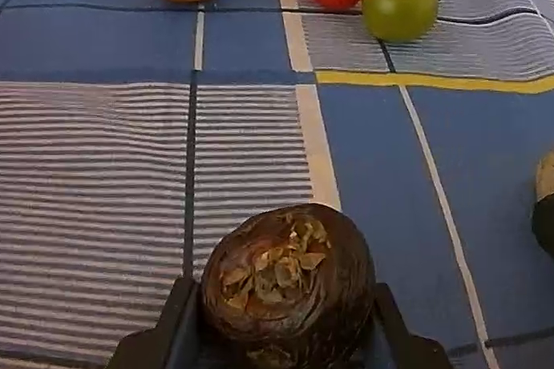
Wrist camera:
If a flash went off at the camera, which object would its light reach first, the dark rough round fruit seen at (289, 281) or the green tomato seen at (401, 3)?
A) the green tomato
B) the dark rough round fruit
=> B)
From the camera's view, does putting your hand on the right side of the green tomato seen at (401, 3) and pushing move the green tomato seen at (401, 3) toward the dark rough round fruit seen at (289, 281)?
A) yes
B) no
=> A)
First claim: the green tomato seen at (401, 3) is nearer the camera than the dark rough round fruit seen at (289, 281). Second claim: the dark rough round fruit seen at (289, 281) is nearer the camera than the green tomato seen at (401, 3). Which is true, the second claim or the first claim?
A) the first claim
B) the second claim
=> B)
After rotating the image 180 degrees, does the dark rough round fruit seen at (289, 281) appear to the left of the green tomato seen at (401, 3)?
A) yes
B) no
=> B)
